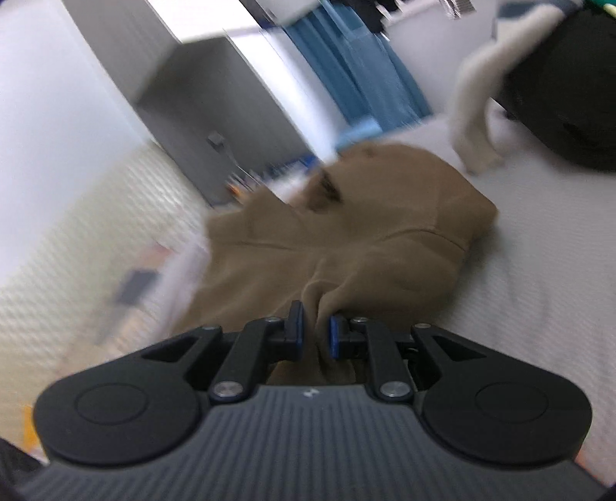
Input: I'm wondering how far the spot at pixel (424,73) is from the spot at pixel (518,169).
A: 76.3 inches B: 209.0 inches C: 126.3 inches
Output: A
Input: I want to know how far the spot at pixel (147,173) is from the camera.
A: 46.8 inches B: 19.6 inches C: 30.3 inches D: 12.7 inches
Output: A
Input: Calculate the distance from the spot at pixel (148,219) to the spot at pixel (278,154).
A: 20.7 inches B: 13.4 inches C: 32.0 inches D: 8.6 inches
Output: C
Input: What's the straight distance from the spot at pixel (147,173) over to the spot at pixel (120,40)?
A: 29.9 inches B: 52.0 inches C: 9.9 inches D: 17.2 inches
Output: A
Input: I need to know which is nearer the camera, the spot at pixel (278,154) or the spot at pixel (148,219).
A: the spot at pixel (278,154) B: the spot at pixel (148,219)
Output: B
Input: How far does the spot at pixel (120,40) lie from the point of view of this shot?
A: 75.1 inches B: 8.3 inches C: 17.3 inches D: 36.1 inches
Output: D
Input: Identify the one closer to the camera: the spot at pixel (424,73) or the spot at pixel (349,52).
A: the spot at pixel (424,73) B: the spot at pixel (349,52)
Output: B
